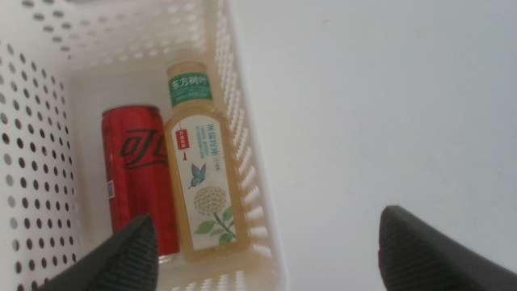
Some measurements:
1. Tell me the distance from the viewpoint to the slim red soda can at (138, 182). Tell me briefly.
Along the camera's viewing axis, the slim red soda can at (138, 182) is 12.1 inches out.
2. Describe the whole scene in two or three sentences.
A white perforated basket sits on the left of a plain, pale surface, holding a red can and a bottle with a green cap and a floral label. The rest of the surface is empty. Two dark, blurry gripper fingers show at the bottom edge.
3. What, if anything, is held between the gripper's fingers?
The gripper isn't holding anything.
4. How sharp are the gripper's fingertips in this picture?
Blurry and out of focus
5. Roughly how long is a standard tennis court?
A standard tennis court is about 24 metres (78 feet) long.
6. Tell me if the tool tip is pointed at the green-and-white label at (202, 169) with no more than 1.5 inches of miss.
No
